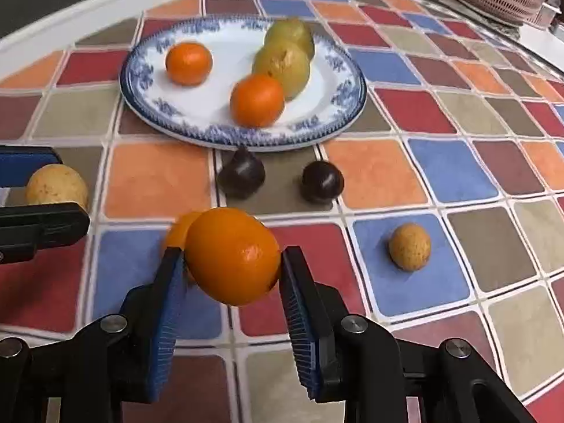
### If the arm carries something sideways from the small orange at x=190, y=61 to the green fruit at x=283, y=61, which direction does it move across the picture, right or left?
right

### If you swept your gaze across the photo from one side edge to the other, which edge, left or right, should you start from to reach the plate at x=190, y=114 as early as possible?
left

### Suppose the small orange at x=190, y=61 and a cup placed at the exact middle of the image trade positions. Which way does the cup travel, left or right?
left

